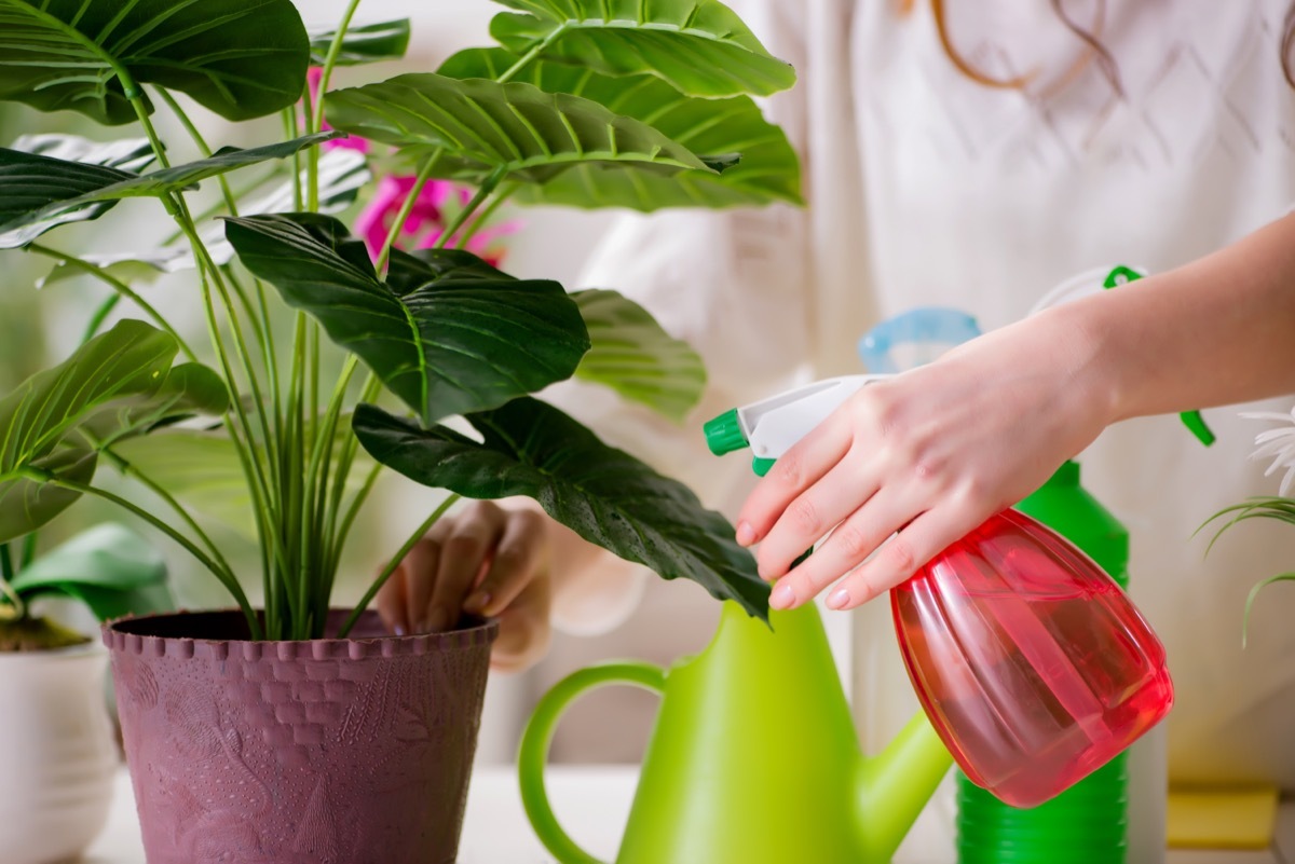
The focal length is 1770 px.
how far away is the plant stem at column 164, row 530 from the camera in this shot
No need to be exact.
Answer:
About 29 in
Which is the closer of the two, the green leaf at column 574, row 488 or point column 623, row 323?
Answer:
The green leaf at column 574, row 488
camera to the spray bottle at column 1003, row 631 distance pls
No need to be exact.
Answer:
About 26 in
